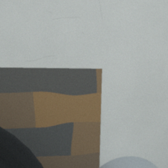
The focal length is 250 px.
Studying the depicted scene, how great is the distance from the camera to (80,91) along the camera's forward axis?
222 mm

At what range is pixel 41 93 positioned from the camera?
0.22 meters

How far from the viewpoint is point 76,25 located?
213 millimetres

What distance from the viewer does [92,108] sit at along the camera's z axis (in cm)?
22.6

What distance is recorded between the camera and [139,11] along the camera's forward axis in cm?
21.4

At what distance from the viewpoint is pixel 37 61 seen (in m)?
0.22

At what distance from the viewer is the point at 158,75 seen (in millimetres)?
225

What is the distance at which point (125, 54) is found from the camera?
220 mm
